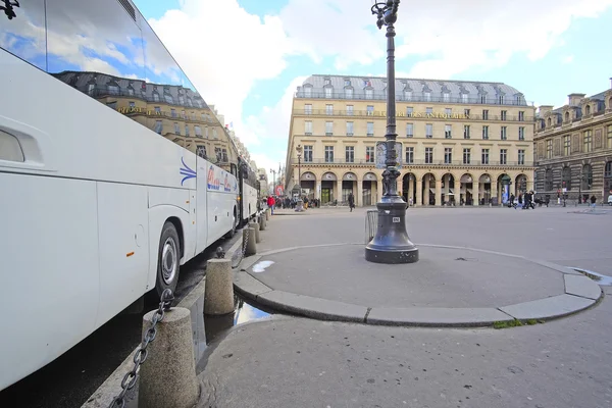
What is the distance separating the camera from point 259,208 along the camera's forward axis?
121 feet

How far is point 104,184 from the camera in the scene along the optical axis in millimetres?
3098

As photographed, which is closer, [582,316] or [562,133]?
[582,316]

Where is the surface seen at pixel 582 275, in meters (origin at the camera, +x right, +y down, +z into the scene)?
(4.88, 1.27, 5.84)

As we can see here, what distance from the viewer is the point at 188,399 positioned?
238cm

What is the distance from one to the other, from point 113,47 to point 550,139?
82908 millimetres

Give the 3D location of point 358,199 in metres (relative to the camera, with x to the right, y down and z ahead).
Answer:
(9.21, -0.80, 58.09)

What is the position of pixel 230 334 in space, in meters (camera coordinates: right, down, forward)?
(-0.87, 1.48, 3.78)

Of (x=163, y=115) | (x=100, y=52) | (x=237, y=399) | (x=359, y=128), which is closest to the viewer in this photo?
(x=237, y=399)

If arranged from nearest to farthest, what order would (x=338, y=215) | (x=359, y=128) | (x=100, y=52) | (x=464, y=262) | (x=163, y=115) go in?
(x=100, y=52) < (x=163, y=115) < (x=464, y=262) < (x=338, y=215) < (x=359, y=128)

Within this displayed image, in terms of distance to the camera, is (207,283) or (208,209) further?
(208,209)

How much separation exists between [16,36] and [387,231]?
250 inches

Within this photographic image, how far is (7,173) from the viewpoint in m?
2.02

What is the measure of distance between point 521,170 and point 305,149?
40614mm

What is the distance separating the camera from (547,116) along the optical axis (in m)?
68.7

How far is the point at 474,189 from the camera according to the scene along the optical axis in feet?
197

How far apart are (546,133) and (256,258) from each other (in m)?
80.3

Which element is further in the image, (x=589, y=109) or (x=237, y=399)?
(x=589, y=109)

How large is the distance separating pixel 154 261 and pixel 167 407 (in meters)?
2.23

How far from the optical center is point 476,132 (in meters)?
61.3

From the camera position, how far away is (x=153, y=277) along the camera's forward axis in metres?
4.18

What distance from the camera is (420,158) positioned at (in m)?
59.8

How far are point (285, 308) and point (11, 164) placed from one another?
3.29 m
